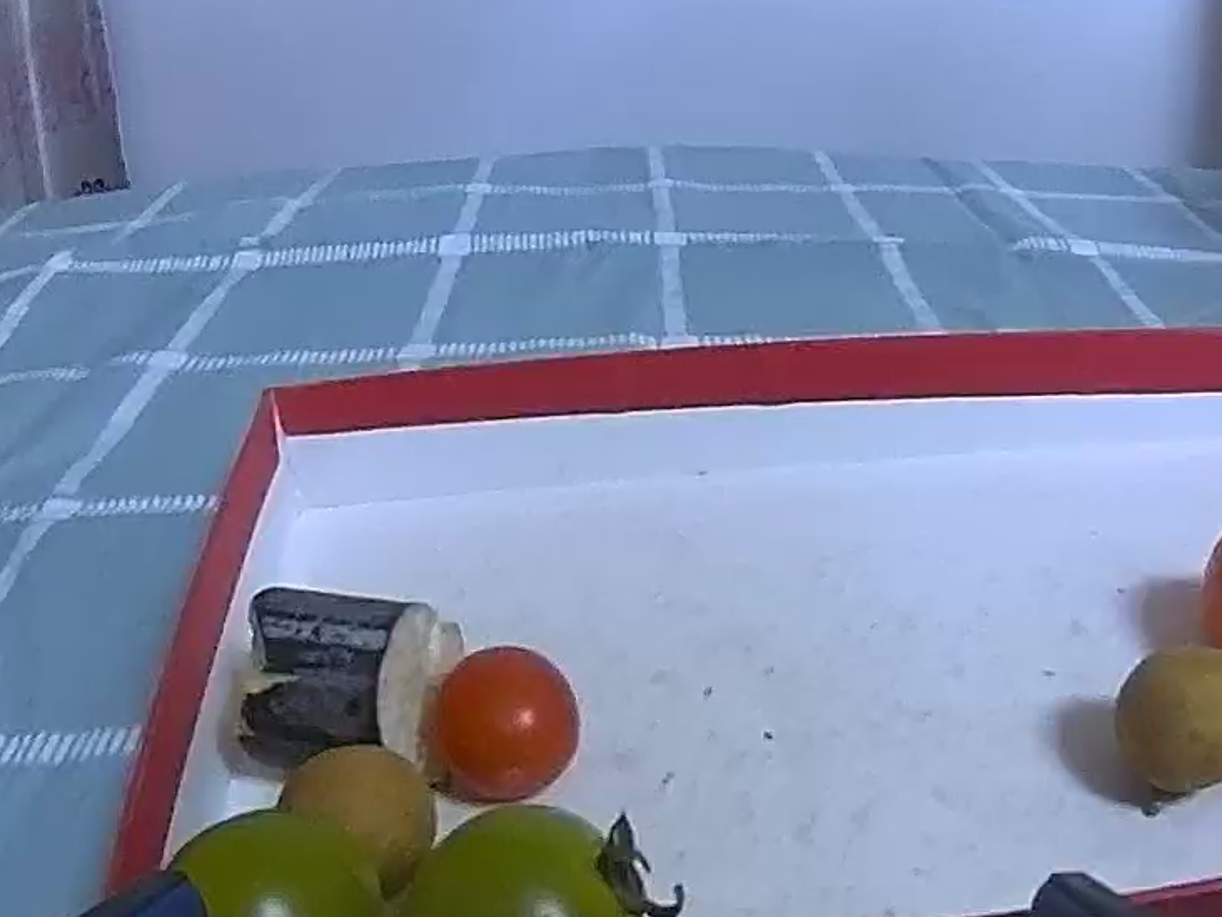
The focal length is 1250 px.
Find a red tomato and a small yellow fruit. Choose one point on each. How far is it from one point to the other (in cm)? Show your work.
Red tomato: pixel (501, 710), depth ≈ 21.8 cm
Small yellow fruit: pixel (1187, 710), depth ≈ 20.8 cm
Offset in the image plane ≈ 12.3 cm
Depth offset = 21.8 − 20.8 = 1.0 cm
Distance = √(offset in the image plane² + depth offset²) = √(12.3² + 1.0²) = 12.3 cm
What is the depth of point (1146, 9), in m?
0.954
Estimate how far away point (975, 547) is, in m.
0.294
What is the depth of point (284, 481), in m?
0.305
